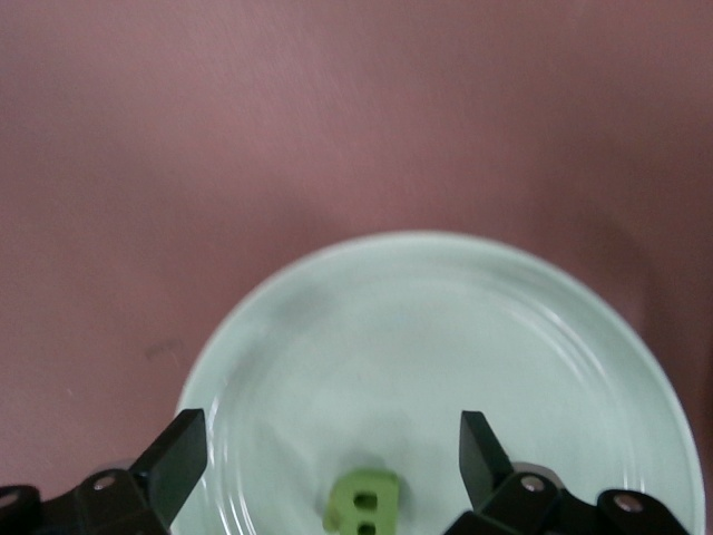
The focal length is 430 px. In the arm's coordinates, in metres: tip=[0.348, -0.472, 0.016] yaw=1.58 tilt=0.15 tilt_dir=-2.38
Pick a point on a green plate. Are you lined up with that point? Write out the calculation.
Green plate: at (350, 362)
Spot straight below the gripper: (341, 417)
Error right in the picture ≈ 0.004 m
Error up in the picture ≈ 0.024 m
Picture right, in the arm's axes = (cos(yaw), sin(yaw)) = (cos(1.58), sin(1.58)) = (-0.009, 1.000)
Picture up, in the arm's axes = (-sin(yaw), cos(yaw)) = (-1.000, -0.009)
Move = error right × picture right + error up × picture up = 0.004 × (-0.009, 1.000) + 0.024 × (-1.000, -0.009) = (-0.024, 0.004) m
Goal = tip + move = (0.348, -0.472) + (-0.024, 0.004) = (0.324, -0.468) m
Length of the move = √((-0.024)² + 0.004²) = 0.024 m
Lined up (within 0.02 m)? 0.024 ≥ 0.02, so no
